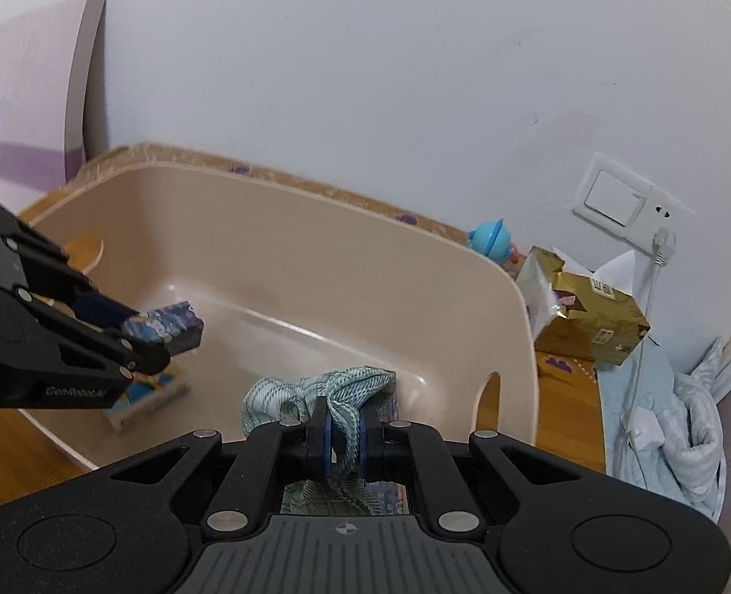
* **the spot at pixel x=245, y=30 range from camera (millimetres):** 427
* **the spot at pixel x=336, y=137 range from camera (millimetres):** 495
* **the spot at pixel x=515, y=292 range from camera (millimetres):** 221
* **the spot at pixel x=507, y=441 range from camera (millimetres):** 86
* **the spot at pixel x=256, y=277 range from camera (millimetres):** 311
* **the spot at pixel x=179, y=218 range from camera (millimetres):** 291
